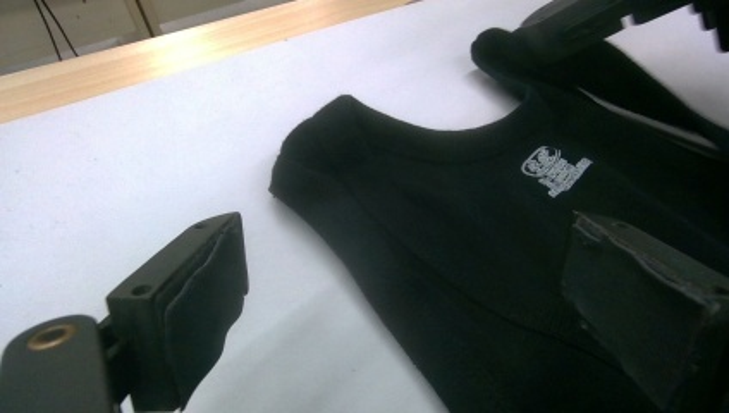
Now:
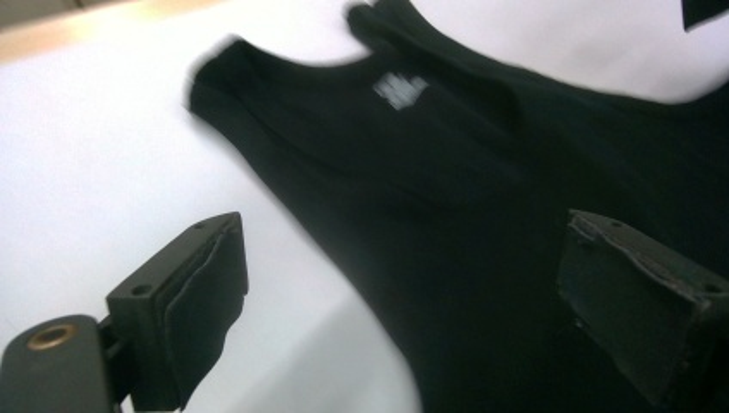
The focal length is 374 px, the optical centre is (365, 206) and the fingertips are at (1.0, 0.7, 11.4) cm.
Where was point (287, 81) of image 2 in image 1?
[406, 153]
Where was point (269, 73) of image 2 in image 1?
[383, 142]
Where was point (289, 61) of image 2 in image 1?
[407, 124]
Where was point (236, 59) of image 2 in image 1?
[341, 124]
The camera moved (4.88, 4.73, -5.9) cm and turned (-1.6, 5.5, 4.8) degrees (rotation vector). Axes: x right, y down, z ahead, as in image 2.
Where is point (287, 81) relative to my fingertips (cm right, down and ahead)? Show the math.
Match in image 1: (406, 153)
Lens distortion: small
Corrected for the turn = (406, 153) rotated by (1.6, -5.5, -4.8) degrees = (365, 141)
Parallax in x = 365 - 287 = 78 px
Pixels from centre = 365 - 365 = 0 px
Depth = (focal length × move right - pixels from centre × move ahead) / parallax = (374 × 4.88 - 0 × (-5.9)) / 78 = (1825.12 - 0) / 78 = 1825.12 / 78 = 23.4 cm
Right of the camera = (x - centre x) × depth / focal length = (287 - 365) × 23.4 / 374 = -4.9 cm
Down from the camera = (y - centre y) × depth / focal length = (81 - 206) × 23.4 / 374 = -7.8 cm
Offset = (right, down, depth) - fingertips = (-4.9, -7.8, 23.4) - (1.0, 0.7, 11.4) = (-5.9, -8.5, 12.0) cm
Between the fingers? no
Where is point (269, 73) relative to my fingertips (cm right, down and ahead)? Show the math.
Match in image 1: (383, 142)
Lens distortion: small
Corrected for the turn = (383, 142) rotated by (1.6, -5.5, -4.8) degrees = (341, 131)
Parallax in x = 341 - 269 = 72 px
Pixels from centre = 341 - 365 = -24 px
Depth = (focal length × move right - pixels from centre × move ahead) / parallax = (374 × 4.88 - (-24) × (-5.9)) / 72 = (1825.12 - 141.6) / 72 = 1683.52 / 72 = 23.4 cm
Right of the camera = (x - centre x) × depth / focal length = (269 - 365) × 23.4 / 374 = -6.0 cm
Down from the camera = (y - centre y) × depth / focal length = (73 - 206) × 23.4 / 374 = -8.3 cm
Offset = (right, down, depth) - fingertips = (-6.0, -8.3, 23.4) - (1.0, 0.7, 11.4) = (-7.0, -9.0, 12.0) cm
Between the fingers? no
